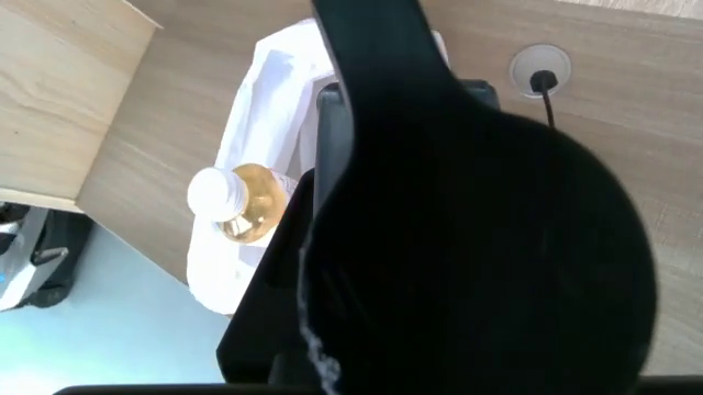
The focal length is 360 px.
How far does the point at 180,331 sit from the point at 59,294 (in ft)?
2.093

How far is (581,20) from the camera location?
36.1 centimetres

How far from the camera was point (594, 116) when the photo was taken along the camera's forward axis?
1.114 feet

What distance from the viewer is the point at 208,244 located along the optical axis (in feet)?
1.220

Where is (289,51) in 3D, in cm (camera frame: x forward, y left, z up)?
(38.6, 6.5, 15.7)

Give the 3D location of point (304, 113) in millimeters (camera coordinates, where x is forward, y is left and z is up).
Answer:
(428, 54, 99)

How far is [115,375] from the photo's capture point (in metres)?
1.333

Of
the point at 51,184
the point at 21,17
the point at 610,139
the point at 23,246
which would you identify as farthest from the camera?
the point at 23,246

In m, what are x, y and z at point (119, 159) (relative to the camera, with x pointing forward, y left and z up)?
(0.564, 0.365, 0.059)

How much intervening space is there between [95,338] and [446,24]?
5.507 ft

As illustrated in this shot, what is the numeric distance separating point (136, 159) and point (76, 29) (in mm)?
201

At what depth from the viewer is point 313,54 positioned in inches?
14.81

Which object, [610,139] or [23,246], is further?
[23,246]

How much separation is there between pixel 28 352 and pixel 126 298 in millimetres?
561

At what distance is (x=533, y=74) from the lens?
1.192ft

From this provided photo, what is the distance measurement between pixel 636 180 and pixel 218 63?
0.533 meters

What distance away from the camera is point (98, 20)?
533 millimetres

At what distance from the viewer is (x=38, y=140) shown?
52.9 cm

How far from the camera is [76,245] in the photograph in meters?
1.499

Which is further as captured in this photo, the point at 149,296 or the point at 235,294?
the point at 149,296

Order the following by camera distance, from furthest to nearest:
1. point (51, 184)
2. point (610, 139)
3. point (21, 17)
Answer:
point (51, 184), point (21, 17), point (610, 139)

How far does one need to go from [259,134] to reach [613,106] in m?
0.357

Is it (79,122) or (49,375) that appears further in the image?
(49,375)
